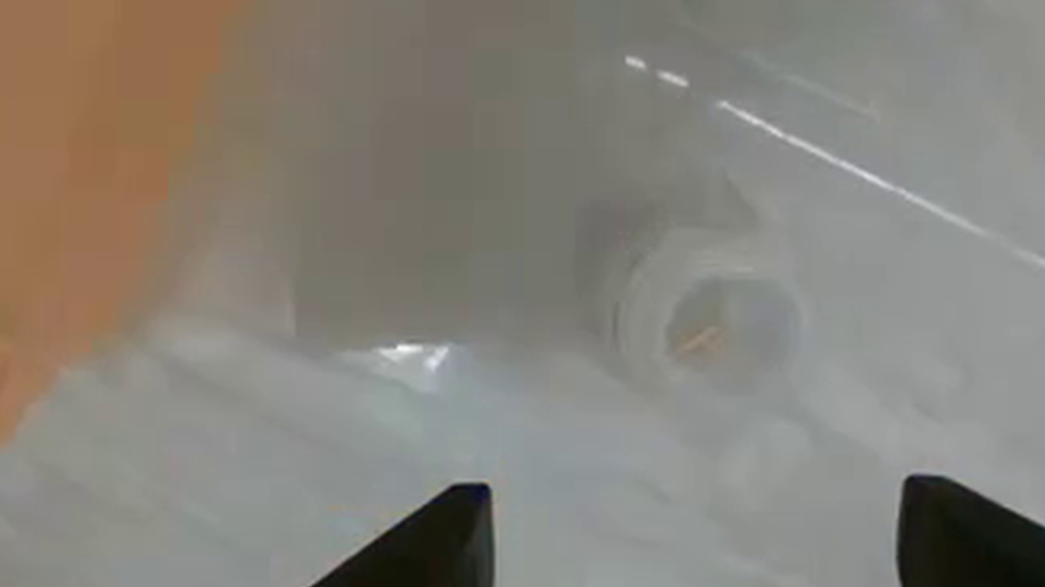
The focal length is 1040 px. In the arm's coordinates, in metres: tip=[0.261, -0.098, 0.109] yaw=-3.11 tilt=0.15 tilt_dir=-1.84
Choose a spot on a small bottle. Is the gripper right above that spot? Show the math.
Small bottle: pixel (700, 299)
Spot straight below the gripper: (647, 334)
Gap right in the picture ~ 0.011 m
Gap up in the picture ~ 0.008 m
Picture right, in the arm's axes = (cos(yaw), sin(yaw)) = (cos(-3.11), sin(-3.11)) = (-1.000, -0.032)
Picture up, in the arm's axes = (-sin(yaw), cos(yaw)) = (0.032, -1.000)
Move = gap right * picture right + gap up * picture up = 0.011 * (-1.000, -0.032) + 0.008 * (0.032, -1.000) = (-0.011, -0.008) m
Goal = tip + move = (0.261, -0.098) + (-0.011, -0.008) = (0.250, -0.106) m
Distance to move = sqrt((-0.011)**2 + (-0.008)**2) = 0.014 m
Lined up (within 0.02 m)? 0.014 < 0.02, so yes
